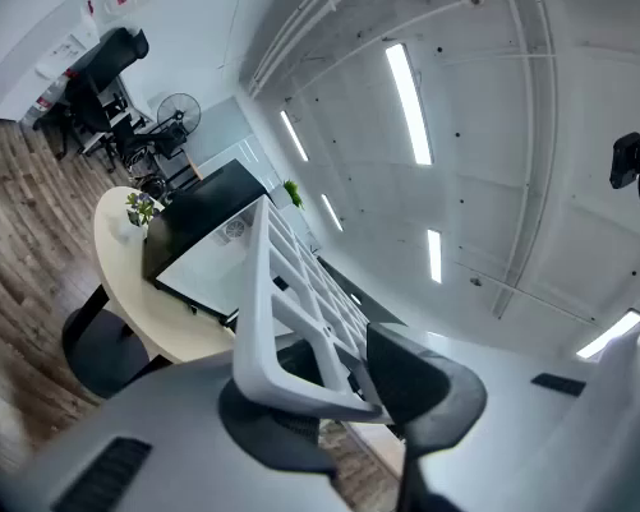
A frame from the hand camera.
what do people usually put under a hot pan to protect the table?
a trivet
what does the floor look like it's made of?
wood or wood-look planks
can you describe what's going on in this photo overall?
it's a tilted, wide-angle view of an indoor workspace with white walls and a high white ceiling. a gripper is holding up a pale grid-like object in the middle, with some furniture and a bit of greenery off to the left.
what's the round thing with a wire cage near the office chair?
a fan
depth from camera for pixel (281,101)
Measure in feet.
13.1
